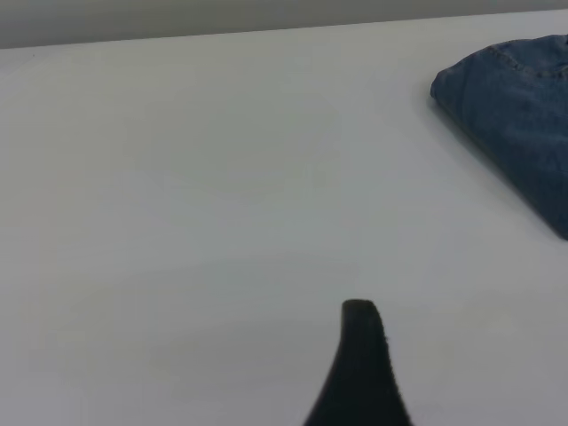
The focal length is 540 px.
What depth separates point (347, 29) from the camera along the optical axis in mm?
736

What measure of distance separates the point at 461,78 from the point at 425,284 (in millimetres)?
250

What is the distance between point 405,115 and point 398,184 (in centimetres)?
10.8

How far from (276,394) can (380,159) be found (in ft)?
0.906

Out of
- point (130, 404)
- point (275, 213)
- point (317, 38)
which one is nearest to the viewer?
point (130, 404)

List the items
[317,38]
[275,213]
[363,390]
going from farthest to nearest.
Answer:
[317,38] → [275,213] → [363,390]

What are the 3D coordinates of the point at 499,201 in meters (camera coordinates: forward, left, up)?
(0.546, -0.209, 0.019)

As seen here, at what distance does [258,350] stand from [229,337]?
0.028 meters

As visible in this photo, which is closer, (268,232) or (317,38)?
(268,232)

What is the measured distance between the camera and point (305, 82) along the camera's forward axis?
0.666 metres

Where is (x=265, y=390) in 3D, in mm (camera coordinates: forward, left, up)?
(434, 19, -135)

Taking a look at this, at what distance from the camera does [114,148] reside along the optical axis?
0.597 metres

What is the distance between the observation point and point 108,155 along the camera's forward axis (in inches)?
23.26

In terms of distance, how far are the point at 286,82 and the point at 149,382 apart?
0.393 meters

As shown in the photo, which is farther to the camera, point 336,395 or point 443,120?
point 443,120

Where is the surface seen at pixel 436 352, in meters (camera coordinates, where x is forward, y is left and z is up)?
(0.447, -0.120, -0.108)

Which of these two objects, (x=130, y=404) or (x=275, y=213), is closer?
(x=130, y=404)

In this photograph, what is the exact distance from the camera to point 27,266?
0.504 metres

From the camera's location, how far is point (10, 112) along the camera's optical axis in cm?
62.9

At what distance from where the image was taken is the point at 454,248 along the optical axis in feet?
1.676

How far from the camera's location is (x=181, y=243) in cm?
52.1

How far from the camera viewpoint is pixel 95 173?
1.884ft

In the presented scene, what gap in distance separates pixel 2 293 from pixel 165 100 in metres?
0.283
